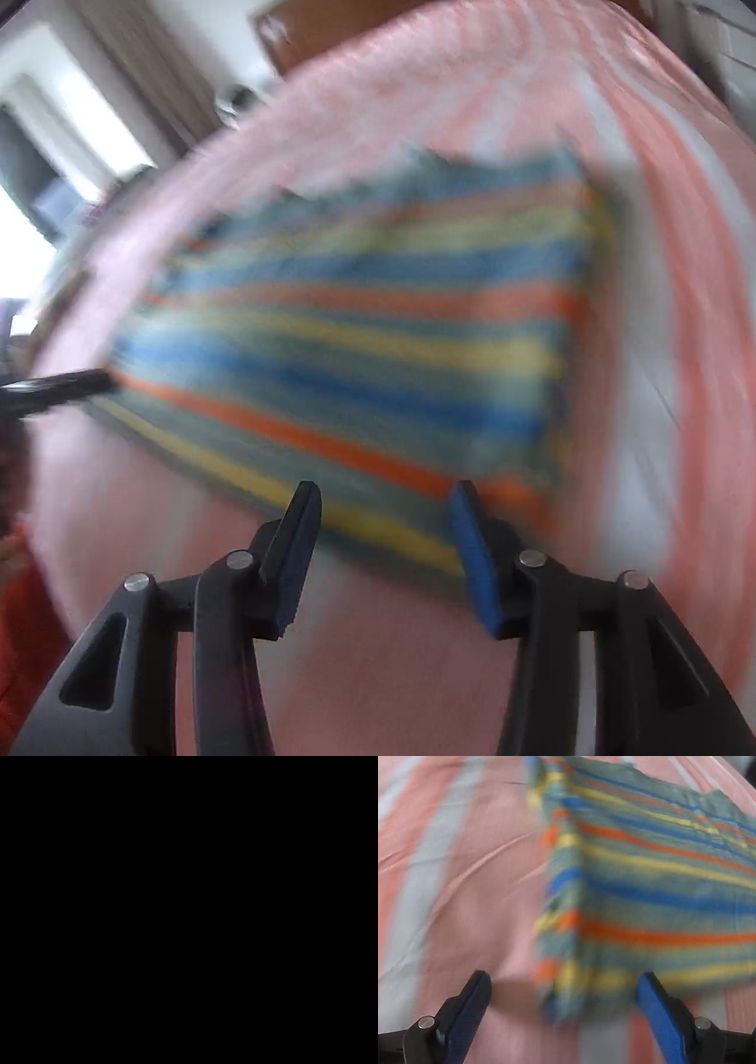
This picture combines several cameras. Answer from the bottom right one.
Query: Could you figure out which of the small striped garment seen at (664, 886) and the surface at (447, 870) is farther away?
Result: the small striped garment seen at (664, 886)
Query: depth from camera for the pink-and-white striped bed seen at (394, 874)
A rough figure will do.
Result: 12 centimetres
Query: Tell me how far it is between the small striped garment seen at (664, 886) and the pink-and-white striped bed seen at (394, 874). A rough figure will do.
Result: 19 centimetres
